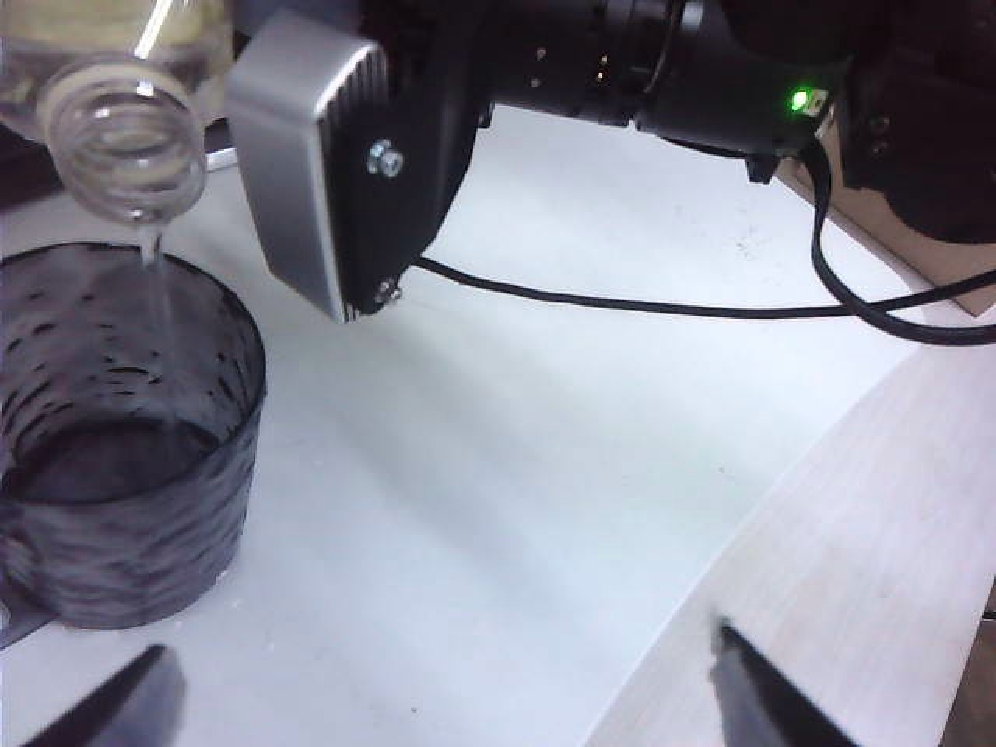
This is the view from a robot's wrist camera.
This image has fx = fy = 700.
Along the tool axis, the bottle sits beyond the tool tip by 7.5 centimetres.
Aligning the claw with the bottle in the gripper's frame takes 6.5 centimetres left and 5.4 centimetres up.
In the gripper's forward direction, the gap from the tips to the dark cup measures 15.3 centimetres.
